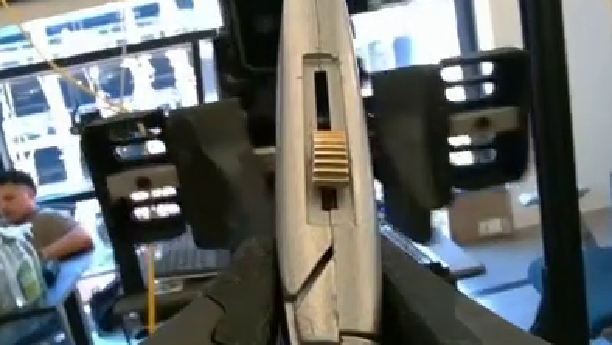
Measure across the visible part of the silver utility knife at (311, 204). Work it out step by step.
Real span ~ 1.8 cm
Edge pixels: (276, 207), (374, 201)
Span in the image = sqrt((374 - 276)**2 + (207 - 201)**2) = 98 px
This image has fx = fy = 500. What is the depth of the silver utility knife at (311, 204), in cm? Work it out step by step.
Distance from the camera = focal length * real span / span in the image = 500 * 1.8 / 98 = 9.2 cm
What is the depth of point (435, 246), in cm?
114.7
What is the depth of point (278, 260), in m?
0.094
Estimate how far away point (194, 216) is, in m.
0.210
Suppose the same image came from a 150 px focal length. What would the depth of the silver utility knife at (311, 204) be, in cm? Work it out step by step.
Distance from the camera = focal length * real span / span in the image = 150 * 1.8 / 98 = 2.8 cm
